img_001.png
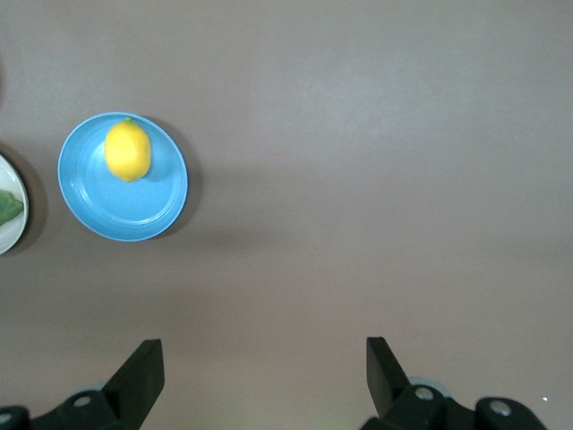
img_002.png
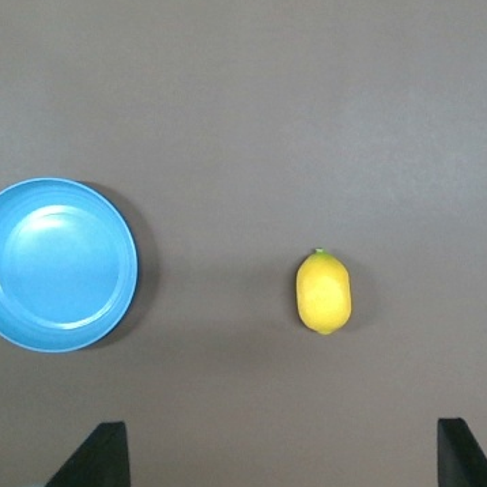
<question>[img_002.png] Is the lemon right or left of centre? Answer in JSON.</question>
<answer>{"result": "right"}</answer>
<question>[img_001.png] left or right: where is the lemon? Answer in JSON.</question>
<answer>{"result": "left"}</answer>
